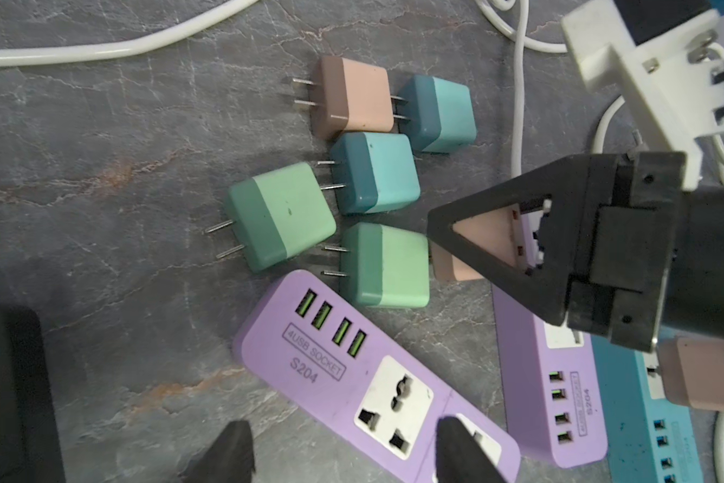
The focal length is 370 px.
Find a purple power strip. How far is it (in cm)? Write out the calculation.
Position in the image: (325, 375)
Endpoints: (347, 440), (414, 357)
Size in pixels = √((414 - 347)² + (440 - 357)²) = 107 px
Physical size ≈ 4.9 cm
Distance = focal length × physical size / size in pixels = 370 × 4.9 / 107 = 16.9 cm
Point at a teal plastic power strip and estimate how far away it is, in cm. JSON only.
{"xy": [653, 454], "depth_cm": 23.6}
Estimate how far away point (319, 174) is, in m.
0.22
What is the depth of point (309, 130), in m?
0.23
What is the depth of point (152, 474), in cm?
16.1
